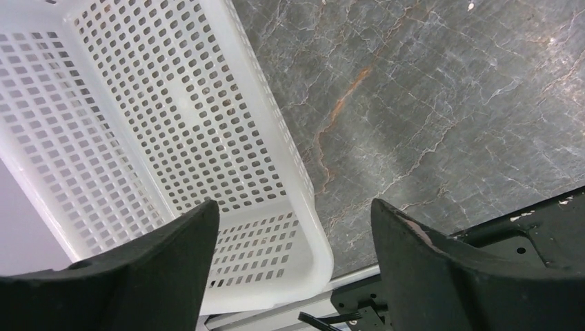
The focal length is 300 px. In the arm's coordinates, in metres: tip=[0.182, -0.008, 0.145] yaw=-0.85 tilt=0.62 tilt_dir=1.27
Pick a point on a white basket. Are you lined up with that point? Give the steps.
White basket: at (145, 131)
Spot straight below the gripper: (347, 136)
Error right in the image: about -0.226 m
Error up in the image: about -0.010 m
Image right, in the arm's axes = (cos(yaw), sin(yaw)) = (cos(-0.85), sin(-0.85)) = (0.660, -0.751)
Image up, in the arm's axes = (-sin(yaw), cos(yaw)) = (0.751, 0.660)
Move = error right * image right + error up * image up = -0.226 * (0.660, -0.751) + (-0.010) * (0.751, 0.660) = (-0.157, 0.163) m
Goal = tip + move = (0.182, -0.008) + (-0.157, 0.163) = (0.025, 0.155) m
Distance to move = sqrt((-0.157)^2 + 0.163^2) = 0.226 m
Lined up (within 0.02 m)? 0.226 >= 0.02, so no
